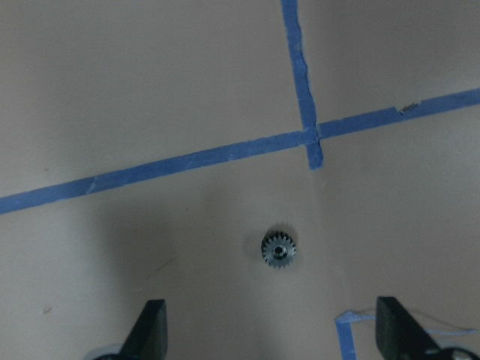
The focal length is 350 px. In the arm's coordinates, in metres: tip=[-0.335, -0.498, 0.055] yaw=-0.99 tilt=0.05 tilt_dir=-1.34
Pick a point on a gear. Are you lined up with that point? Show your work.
Gear: at (279, 250)
Going straight down, the gripper lands at: (256, 255)
Error right in the picture: about 0.014 m
Error up in the picture: about 0.004 m
Picture right, in the arm's axes = (cos(yaw), sin(yaw)) = (cos(-0.99), sin(-0.99)) = (0.549, -0.836)
Picture up, in the arm's axes = (-sin(yaw), cos(yaw)) = (0.836, 0.549)
Move = error right * picture right + error up * picture up = 0.014 * (0.549, -0.836) + 0.004 * (0.836, 0.549) = (0.011, -0.010) m
Target = tip + move = (-0.335, -0.498) + (0.011, -0.010) = (-0.324, -0.508) m
Length of the move = sqrt(0.011^2 + (-0.010)^2) = 0.015 m
Lined up (within 0.02 m)? 0.015 < 0.02, so yes
